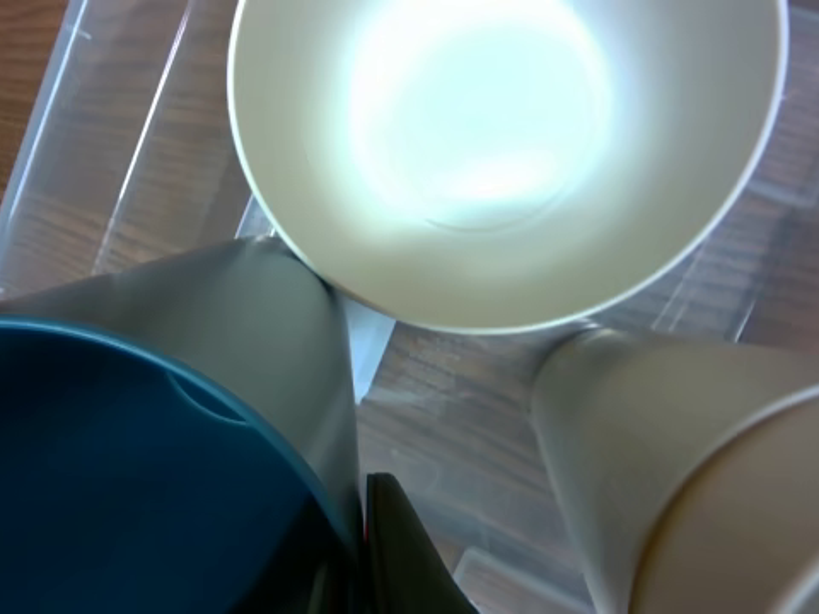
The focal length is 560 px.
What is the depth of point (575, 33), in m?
0.227
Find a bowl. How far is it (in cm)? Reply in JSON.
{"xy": [500, 147], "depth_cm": 23.7}
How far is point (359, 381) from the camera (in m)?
0.281
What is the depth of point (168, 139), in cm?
30.0
